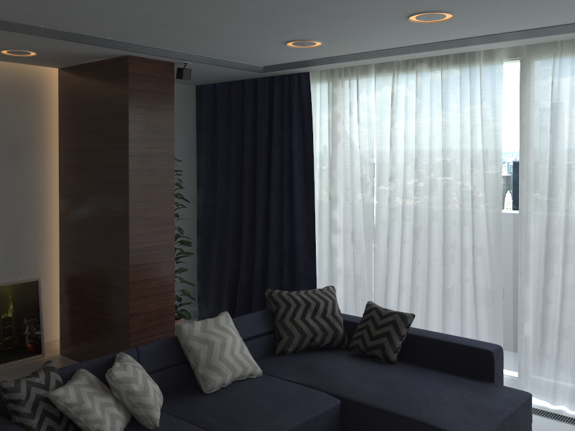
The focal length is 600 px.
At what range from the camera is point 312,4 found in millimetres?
3104

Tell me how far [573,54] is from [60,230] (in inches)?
171

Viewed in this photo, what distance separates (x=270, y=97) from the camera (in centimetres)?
586

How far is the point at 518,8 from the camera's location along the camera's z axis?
3204 mm

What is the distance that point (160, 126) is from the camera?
4.86m

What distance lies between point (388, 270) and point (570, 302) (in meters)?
1.43

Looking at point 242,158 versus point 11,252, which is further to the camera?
point 242,158

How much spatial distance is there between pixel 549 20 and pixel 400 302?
101 inches

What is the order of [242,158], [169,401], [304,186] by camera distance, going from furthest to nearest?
1. [242,158]
2. [304,186]
3. [169,401]

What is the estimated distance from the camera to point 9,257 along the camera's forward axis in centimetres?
517

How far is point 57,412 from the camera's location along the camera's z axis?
3.05 meters

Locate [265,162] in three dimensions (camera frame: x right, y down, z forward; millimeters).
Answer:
(-215, -518, 5907)

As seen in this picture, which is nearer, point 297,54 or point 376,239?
point 297,54

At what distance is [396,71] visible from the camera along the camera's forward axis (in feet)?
16.4

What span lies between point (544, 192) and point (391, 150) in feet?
4.10

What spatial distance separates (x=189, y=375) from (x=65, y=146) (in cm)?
245

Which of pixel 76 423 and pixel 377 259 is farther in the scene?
pixel 377 259

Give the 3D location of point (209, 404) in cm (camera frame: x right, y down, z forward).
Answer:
(-45, 109, 358)

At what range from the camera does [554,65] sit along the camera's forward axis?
413 cm

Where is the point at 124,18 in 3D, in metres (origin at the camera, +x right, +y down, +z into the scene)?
(-0.94, -1.14, 3.39)

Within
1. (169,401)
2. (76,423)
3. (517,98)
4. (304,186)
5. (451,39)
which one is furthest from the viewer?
(304,186)

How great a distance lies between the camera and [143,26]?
3.60 meters

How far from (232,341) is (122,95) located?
6.90 feet
